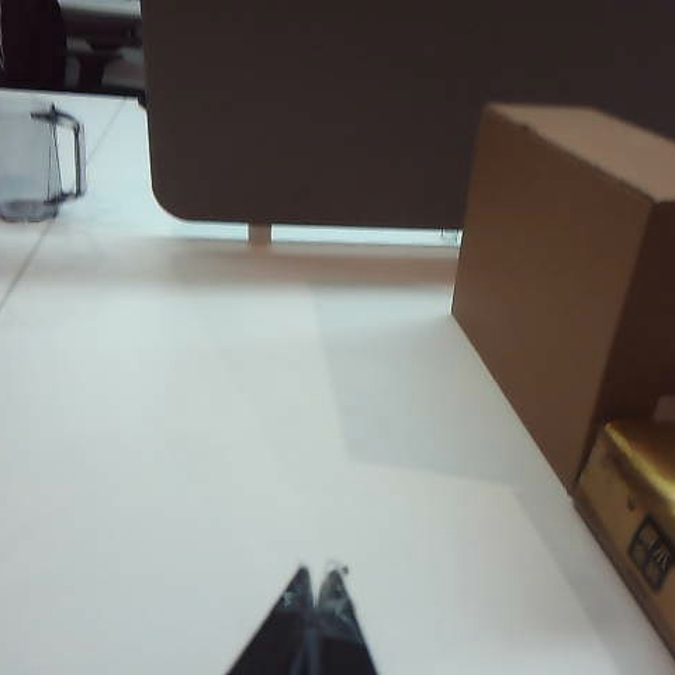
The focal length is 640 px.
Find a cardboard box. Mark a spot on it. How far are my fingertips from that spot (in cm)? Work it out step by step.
Where the fingertips would meet: pixel (316, 594), depth ≈ 9.5 cm
Cardboard box: pixel (627, 260), depth ≈ 30.6 cm
Forward = object depth - fingertip depth = 30.6 - 9.5 = 21.1 cm
Right of the fingertips ≈ 12.8 cm
Down from the fingertips ≈ -7.5 cm
Total distance = sqrt(forward^2 + right^2 + down^2) = sqrt(21.1^2 + 12.8^2 + (-7.5)^2) = 25.8 cm
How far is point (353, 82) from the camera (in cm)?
59.0
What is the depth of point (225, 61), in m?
0.56
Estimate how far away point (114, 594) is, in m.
0.28
